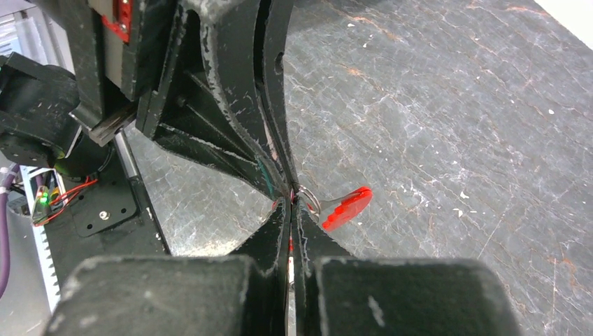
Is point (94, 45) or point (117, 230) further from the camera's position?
point (117, 230)

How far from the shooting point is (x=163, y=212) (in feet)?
1.199

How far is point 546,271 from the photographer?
0.349 meters

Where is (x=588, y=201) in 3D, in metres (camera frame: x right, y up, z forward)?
(0.375, -0.042, 0.384)

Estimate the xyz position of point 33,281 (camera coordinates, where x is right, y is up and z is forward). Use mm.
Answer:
(-286, -123, 329)

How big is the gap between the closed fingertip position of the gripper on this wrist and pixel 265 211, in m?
0.225

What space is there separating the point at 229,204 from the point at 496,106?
1.319 ft

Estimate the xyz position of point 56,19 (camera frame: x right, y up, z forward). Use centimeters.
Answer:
(-8.0, 5.0, 10.0)

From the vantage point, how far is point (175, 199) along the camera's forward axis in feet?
1.220

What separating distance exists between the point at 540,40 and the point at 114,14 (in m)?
0.632

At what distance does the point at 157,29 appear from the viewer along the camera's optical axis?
0.075 metres

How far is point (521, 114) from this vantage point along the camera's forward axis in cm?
43.2

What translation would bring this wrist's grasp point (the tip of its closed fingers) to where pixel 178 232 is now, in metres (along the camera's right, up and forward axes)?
(-0.136, -0.058, 0.207)

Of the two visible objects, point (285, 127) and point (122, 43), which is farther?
point (285, 127)

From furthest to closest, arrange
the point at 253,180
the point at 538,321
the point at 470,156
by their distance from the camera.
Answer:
the point at 470,156, the point at 538,321, the point at 253,180

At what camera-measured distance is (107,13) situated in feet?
0.228

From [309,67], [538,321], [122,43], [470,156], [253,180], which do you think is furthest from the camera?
[309,67]

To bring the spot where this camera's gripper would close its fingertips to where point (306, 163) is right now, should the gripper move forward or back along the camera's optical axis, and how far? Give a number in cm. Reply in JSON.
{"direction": "forward", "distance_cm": 24.5}

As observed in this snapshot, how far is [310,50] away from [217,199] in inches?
10.53

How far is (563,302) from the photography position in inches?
13.29

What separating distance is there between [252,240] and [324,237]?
0.022 m

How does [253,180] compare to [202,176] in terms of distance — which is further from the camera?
[202,176]

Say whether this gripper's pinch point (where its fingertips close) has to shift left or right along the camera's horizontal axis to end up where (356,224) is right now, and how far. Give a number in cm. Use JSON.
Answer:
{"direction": "right", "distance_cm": 7.6}

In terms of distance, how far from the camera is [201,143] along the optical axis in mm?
140

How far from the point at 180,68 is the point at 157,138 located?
0.202 ft

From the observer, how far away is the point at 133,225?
1.168 feet

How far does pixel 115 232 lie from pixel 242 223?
0.149 m
